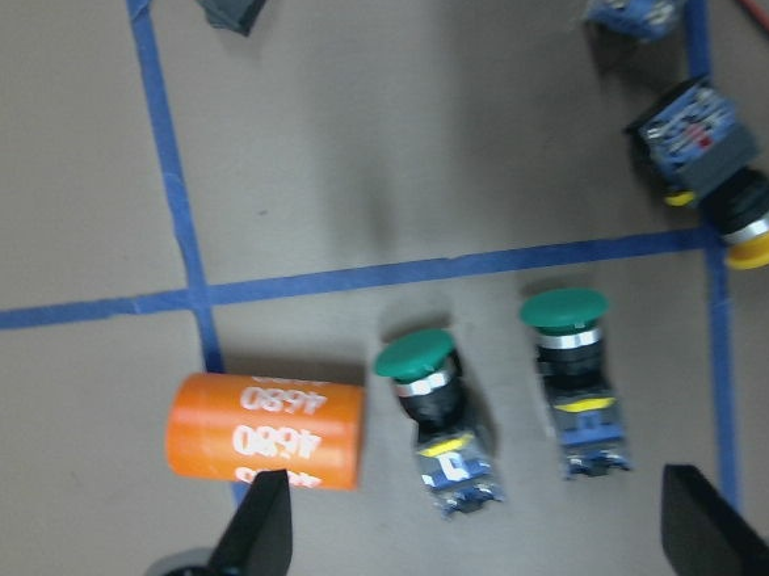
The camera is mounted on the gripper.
Question: Suppose wrapping paper unrolled sideways across the frame reached the orange cylinder @ (238, 425) first and the green-capped button @ (417, 353) second. Which edge, left or right, did it start at?
Answer: Left

Question: If something is placed just left of the black connector in the picture, is it on the side of the black connector that faces the green-capped button @ (417, 353)?
Answer: No

Question: In the camera's view, which way, left or right, should the orange cylinder @ (238, 425) be pushed to move it toward the gripper?
Answer: Right

